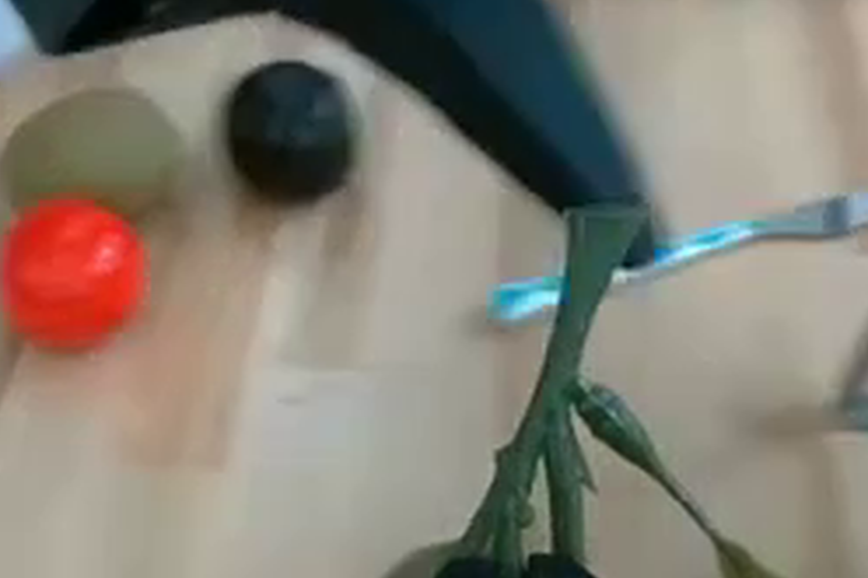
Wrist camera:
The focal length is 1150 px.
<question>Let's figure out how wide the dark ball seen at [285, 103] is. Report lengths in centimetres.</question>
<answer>5.0 cm</answer>
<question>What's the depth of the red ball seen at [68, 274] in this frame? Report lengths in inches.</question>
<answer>16.1 in</answer>
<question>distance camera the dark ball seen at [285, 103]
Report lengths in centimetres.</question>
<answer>45.1 cm</answer>
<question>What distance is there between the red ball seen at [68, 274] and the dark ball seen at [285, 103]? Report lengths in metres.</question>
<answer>0.111 m</answer>
